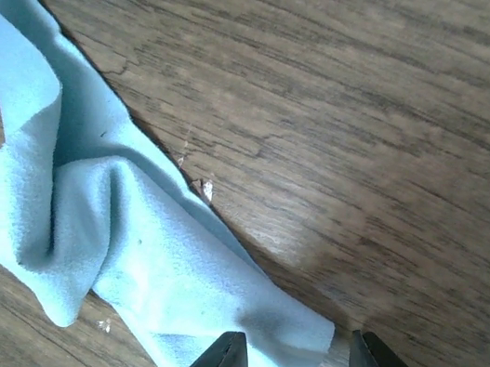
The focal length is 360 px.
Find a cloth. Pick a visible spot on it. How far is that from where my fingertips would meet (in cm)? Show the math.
Where the fingertips would meet: at (298, 353), depth ≈ 9.5 cm
Cloth: at (108, 232), depth ≈ 10.1 cm
Forward = object depth - fingertip depth = 10.1 - 9.5 = 0.6 cm
Right of the fingertips ≈ -5.3 cm
Down from the fingertips ≈ -3.2 cm
Straight-line distance = sqrt(forward^2 + right^2 + down^2) = sqrt(0.6^2 + (-5.3)^2 + (-3.2)^2) = 6.2 cm
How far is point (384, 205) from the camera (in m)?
0.086
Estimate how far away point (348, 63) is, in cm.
8.1
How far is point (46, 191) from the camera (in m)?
0.090
